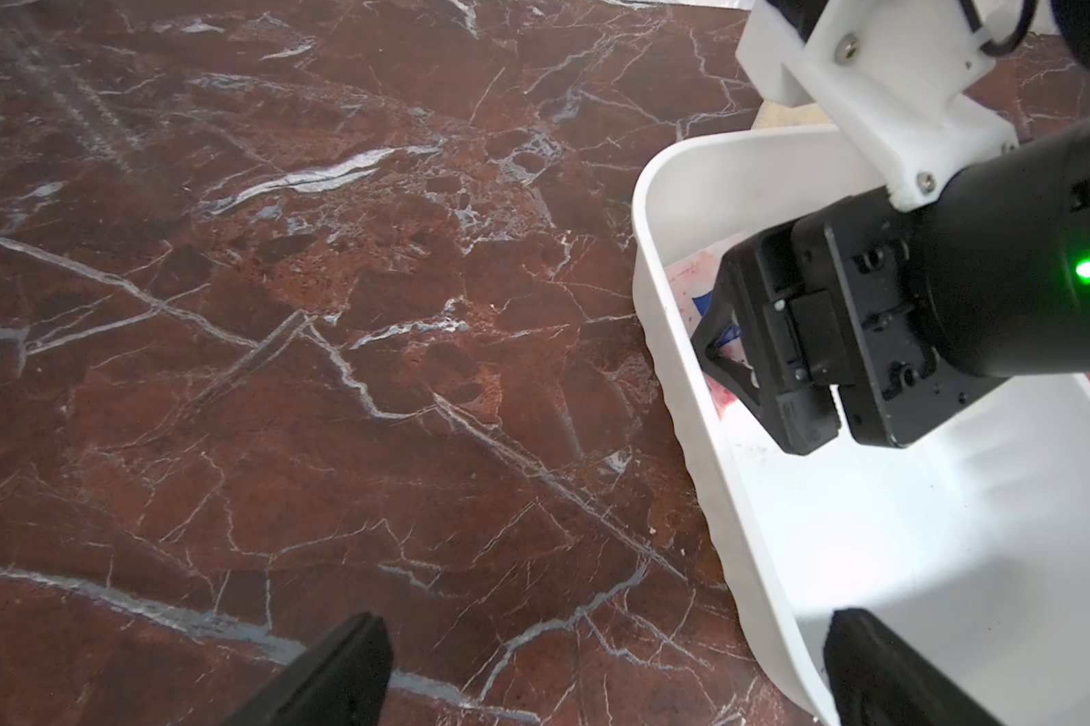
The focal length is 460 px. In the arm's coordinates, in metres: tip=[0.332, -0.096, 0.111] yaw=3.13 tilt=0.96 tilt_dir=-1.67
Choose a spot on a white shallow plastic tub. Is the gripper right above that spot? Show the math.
White shallow plastic tub: pixel (1009, 536)
Spot straight below the gripper: (572, 634)
Offset right in the picture ~ 0.205 m
Offset up in the picture ~ 0.037 m
Picture right, in the arm's axes = (cos(yaw), sin(yaw)) = (cos(3.13), sin(3.13)) = (-1.000, 0.012)
Picture up, in the arm's axes = (-sin(yaw), cos(yaw)) = (-0.012, -1.000)
Move = offset right * picture right + offset up * picture up = 0.205 * (-1.000, 0.012) + 0.037 * (-0.012, -1.000) = (-0.205, -0.035) m
New position = tip + move = (0.332, -0.096) + (-0.205, -0.035) = (0.127, -0.131) m
Distance to move = sqrt((-0.205)**2 + (-0.035)**2) = 0.208 m
Lined up (within 0.02 m)? 0.208 >= 0.02, so no
